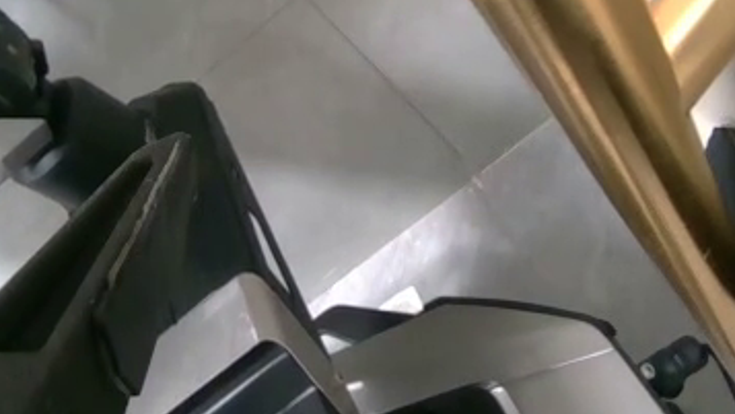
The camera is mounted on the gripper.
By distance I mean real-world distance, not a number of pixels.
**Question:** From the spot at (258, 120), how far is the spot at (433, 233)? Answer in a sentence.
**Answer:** That's roughly 30.6 centimetres.

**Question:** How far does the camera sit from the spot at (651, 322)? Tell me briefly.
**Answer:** Estimated at 69.9 centimetres.

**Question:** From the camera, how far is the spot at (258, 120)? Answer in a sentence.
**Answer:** That's 72.3 centimetres.

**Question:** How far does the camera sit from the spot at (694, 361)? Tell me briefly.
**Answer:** 53.6 centimetres or so.

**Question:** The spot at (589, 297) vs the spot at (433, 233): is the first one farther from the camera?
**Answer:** nope

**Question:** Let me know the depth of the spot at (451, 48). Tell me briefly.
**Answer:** 72.3 centimetres, roughly.

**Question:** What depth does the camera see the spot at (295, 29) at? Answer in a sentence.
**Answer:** It's roughly 65.1 centimetres from the lens.

